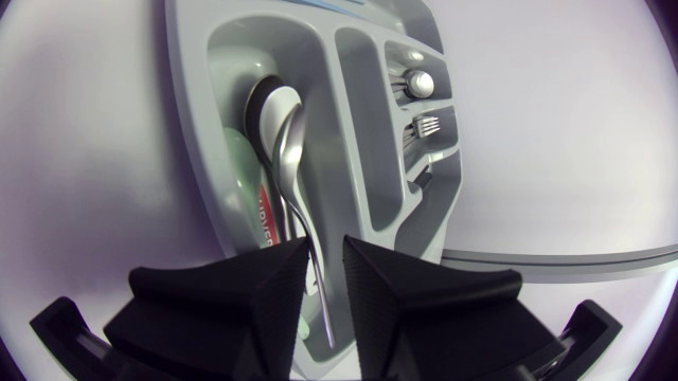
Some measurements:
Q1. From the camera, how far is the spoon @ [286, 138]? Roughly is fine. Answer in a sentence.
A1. Looking through the camera, the spoon @ [286, 138] is about 10 cm away.

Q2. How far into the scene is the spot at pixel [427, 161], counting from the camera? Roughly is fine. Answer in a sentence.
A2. From the look of it, the spot at pixel [427, 161] is 28 cm from the camera.

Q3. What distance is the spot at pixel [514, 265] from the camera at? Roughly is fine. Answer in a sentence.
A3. The camera sees the spot at pixel [514, 265] at a depth of 40 cm.

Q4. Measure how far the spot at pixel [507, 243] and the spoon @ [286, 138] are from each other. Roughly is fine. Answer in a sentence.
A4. The straight-line distance between the spot at pixel [507, 243] and the spoon @ [286, 138] is 83 cm.

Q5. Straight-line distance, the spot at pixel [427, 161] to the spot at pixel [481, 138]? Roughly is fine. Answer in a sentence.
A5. As the crow flies, the spot at pixel [427, 161] to the spot at pixel [481, 138] is 43 cm.

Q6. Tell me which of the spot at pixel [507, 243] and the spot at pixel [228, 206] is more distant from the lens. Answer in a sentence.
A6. Seen from the camera, of the spot at pixel [507, 243] and the spot at pixel [228, 206] the further one is the spot at pixel [507, 243].

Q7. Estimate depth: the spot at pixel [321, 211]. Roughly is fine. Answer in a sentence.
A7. From the viewpoint of this photo, the spot at pixel [321, 211] is 13 cm away.

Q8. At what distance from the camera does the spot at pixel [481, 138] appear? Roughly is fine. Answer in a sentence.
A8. The camera sees the spot at pixel [481, 138] at a depth of 57 cm.

